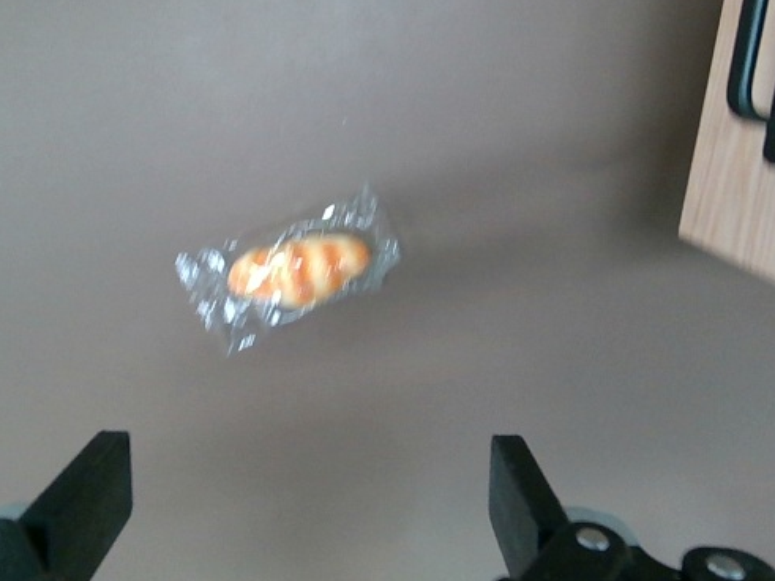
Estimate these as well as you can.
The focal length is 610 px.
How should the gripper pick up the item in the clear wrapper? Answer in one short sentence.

Close the fingers gently around its middle so it doesn't get squashed.

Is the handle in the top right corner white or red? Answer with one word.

Black

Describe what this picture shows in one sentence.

A small bread roll in clear plastic wrap lies on a plain greyish surface, with black gripper fingers at the bottom and part of a light wooden object with a black handle at the top right.

Going 100 cm along the direction the fingers point: short of the wrapped roll near (291, 272) still? Yes or no?

No.

Is the wrapped roll near (291, 272) positioned to the left or right of the gripper in this frame?

Left.

